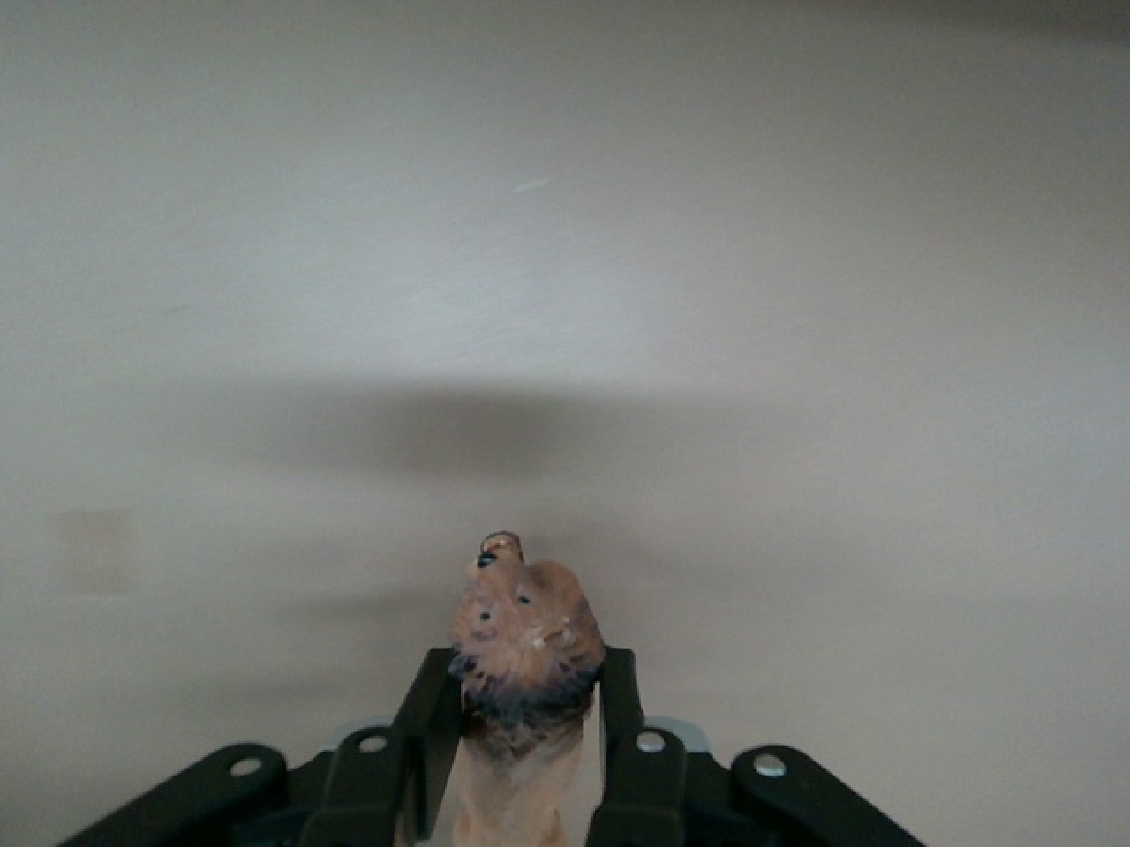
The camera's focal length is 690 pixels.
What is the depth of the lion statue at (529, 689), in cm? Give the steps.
Real span ≈ 2.7 cm
Opposite edges: (461, 689), (594, 689)
Apparent span = 594 − 461 = 133 px
Depth = focal length × real span / apparent span = 690 × 2.7 / 133 = 14.0 cm
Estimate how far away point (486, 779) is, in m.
0.149
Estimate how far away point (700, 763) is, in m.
0.119
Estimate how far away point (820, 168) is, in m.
0.243
